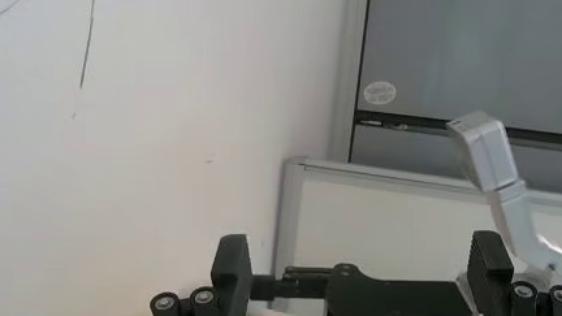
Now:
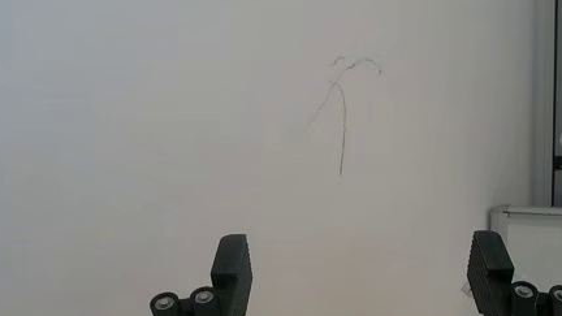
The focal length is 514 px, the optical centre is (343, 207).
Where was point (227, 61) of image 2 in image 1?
out of view
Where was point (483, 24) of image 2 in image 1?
out of view
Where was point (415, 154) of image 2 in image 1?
[205, 71]
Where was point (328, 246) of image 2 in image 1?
[62, 175]
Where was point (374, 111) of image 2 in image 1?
out of view
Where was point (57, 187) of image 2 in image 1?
out of view
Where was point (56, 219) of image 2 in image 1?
out of view
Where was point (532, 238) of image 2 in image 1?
[328, 192]
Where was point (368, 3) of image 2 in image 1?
out of view
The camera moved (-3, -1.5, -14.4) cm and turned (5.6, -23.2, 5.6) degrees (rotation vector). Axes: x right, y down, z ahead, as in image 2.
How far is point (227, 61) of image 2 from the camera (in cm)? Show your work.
Match in image 1: out of view, so can't triangulate
Estimated depth ≈ 49.1 cm
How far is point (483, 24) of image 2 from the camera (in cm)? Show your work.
Match in image 1: out of view, so can't triangulate
Estimated depth ≈ 101.1 cm
